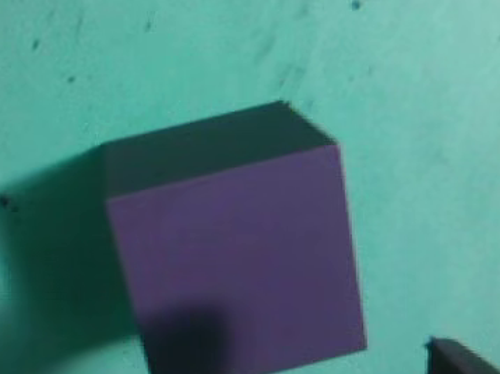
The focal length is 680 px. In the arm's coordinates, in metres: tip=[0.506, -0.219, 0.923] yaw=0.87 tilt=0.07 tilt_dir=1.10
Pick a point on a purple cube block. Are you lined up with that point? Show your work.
Purple cube block: at (235, 270)
Going straight down, the gripper lands at: (169, 213)
Error right in the image ≈ 0.016 m
Error up in the image ≈ -0.016 m
Image right, in the arm's axes = (cos(yaw), sin(yaw)) = (cos(0.87), sin(0.87)) = (0.645, 0.764)
Image up, in the arm's axes = (-sin(yaw), cos(yaw)) = (-0.764, 0.645)
Move = error right · image right + error up · image up = 0.016 · (0.645, 0.764) + (-0.016) · (-0.764, 0.645) = (0.023, 0.002) m
New position = tip + move = (0.506, -0.219) + (0.023, 0.002) = (0.529, -0.217) m
Length of the move = √(0.023² + 0.002²) = 0.023 m
Lined up (within 0.02 m)? 0.023 ≥ 0.02, so no
